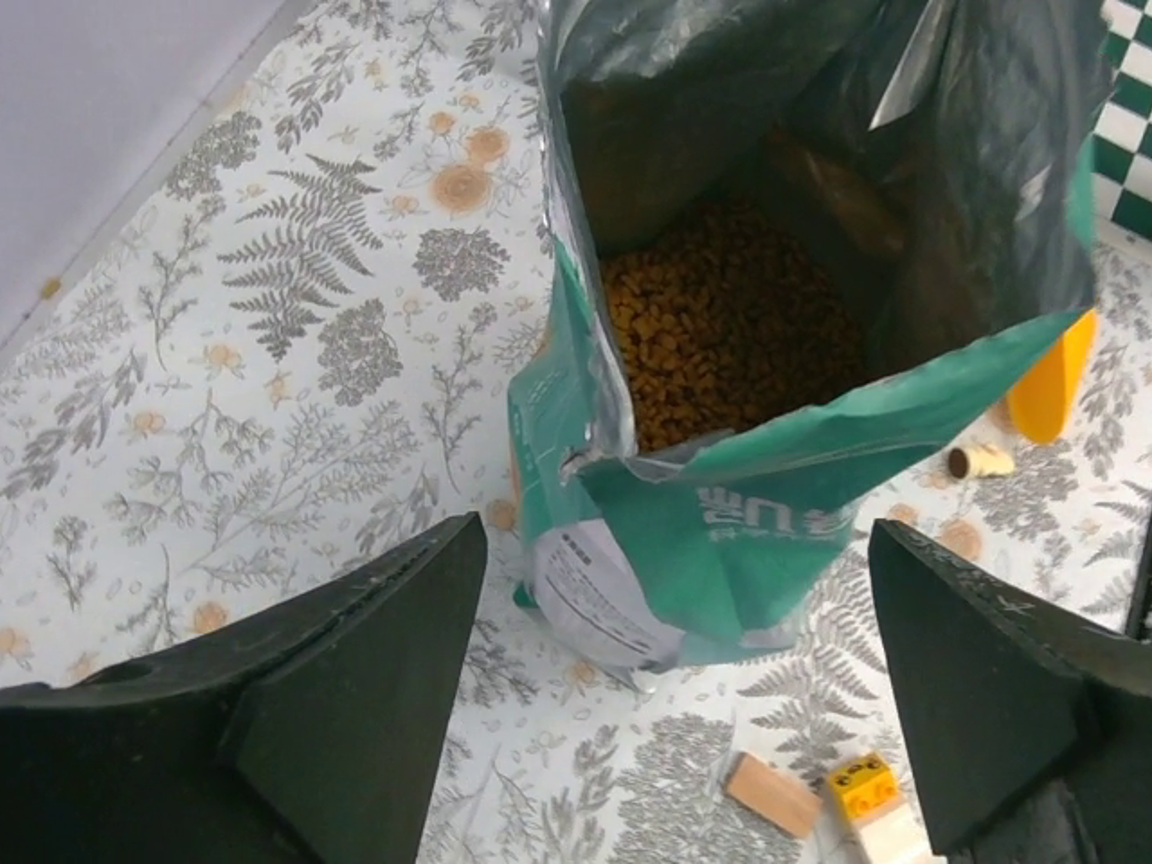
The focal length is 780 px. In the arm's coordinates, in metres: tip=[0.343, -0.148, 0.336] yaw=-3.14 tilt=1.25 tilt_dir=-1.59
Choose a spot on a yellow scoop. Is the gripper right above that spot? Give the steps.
Yellow scoop: at (1039, 400)
Going straight down, the gripper lands at: (646, 675)
Gap right in the picture ≈ 0.243 m
Gap up in the picture ≈ 0.165 m
Picture right, in the arm's axes = (cos(yaw), sin(yaw)) = (cos(-3.14), sin(-3.14)) = (-1.000, -0.002)
Picture up, in the arm's axes = (-sin(yaw), cos(yaw)) = (0.002, -1.000)
Move = gap right × picture right + gap up × picture up = 0.243 × (-1.000, -0.002) + 0.165 × (0.002, -1.000) = (-0.243, -0.165) m
Goal = tip + move = (0.343, -0.148) + (-0.243, -0.165) = (0.100, -0.313) m
Distance to move = √((-0.243)² + (-0.165)²) = 0.294 m
Lined up (within 0.02 m)? 0.294 ≥ 0.02, so no
